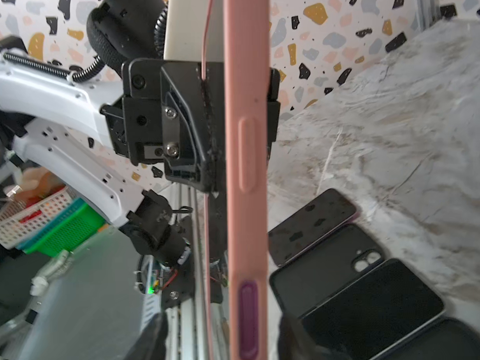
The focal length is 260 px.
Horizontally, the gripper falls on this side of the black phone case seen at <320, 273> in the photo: left
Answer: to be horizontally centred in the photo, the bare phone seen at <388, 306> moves left.
